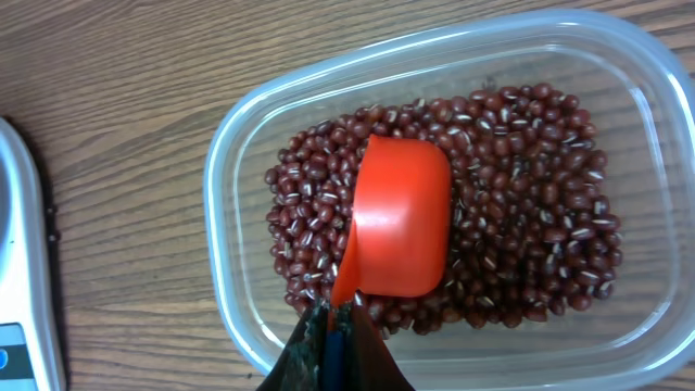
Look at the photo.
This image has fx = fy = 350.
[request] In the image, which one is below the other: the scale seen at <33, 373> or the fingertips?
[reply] The scale seen at <33, 373> appears below the fingertips in the image.
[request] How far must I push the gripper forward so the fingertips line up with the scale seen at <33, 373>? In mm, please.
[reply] That'd be 87 mm.
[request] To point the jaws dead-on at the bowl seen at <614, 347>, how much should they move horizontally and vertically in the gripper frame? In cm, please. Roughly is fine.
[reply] Aligning the claw with the bowl seen at <614, 347> in the gripper's own frame takes 12 cm to the right and 6 cm down.
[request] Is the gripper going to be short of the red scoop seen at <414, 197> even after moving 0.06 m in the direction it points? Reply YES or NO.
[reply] NO
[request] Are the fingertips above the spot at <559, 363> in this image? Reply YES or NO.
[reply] YES.
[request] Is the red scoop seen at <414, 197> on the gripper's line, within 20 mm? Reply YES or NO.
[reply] NO
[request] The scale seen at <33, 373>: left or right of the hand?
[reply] From what I can see, left.
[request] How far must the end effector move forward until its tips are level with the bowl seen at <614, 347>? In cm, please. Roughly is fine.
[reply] 4 cm or so.
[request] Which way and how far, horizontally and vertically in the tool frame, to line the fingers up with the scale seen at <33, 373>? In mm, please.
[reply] Move the gripper 204 mm to the left and 131 mm down.
